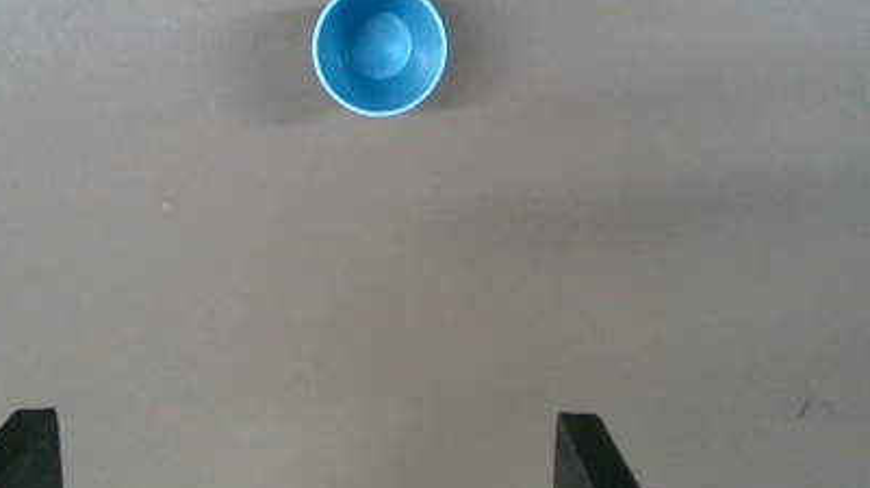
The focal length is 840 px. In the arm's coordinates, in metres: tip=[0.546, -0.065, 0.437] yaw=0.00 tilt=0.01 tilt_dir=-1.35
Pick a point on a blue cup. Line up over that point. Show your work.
Blue cup: pixel (380, 48)
Spot straight below the gripper: (345, 172)
Error right in the picture ≈ 0.027 m
Error up in the picture ≈ 0.086 m
Picture right, in the arm's axes = (cos(yaw), sin(yaw)) = (cos(0.00), sin(0.00)) = (1.000, 0.000)
Picture up, in the arm's axes = (-sin(yaw), cos(yaw)) = (0.000, 1.000)
Move = error right × picture right + error up × picture up = 0.027 × (1.000, 0.000) + 0.086 × (0.000, 1.000) = (0.027, 0.086) m
Goal = tip + move = (0.546, -0.065) + (0.027, 0.086) = (0.573, 0.021) m
Distance to move = √(0.027² + 0.086²) = 0.090 m
Already lined up (within 0.02 m)? 0.090 ≥ 0.02, so no
